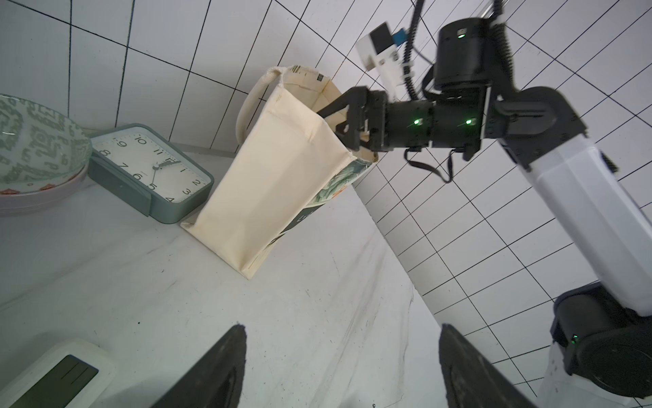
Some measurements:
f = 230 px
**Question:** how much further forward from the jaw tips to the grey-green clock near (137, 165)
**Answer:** 25.3 centimeters

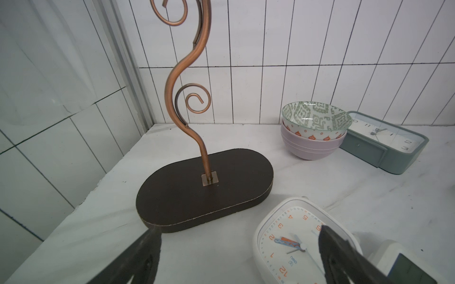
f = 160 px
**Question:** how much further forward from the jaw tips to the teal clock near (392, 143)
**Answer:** 19.1 centimeters

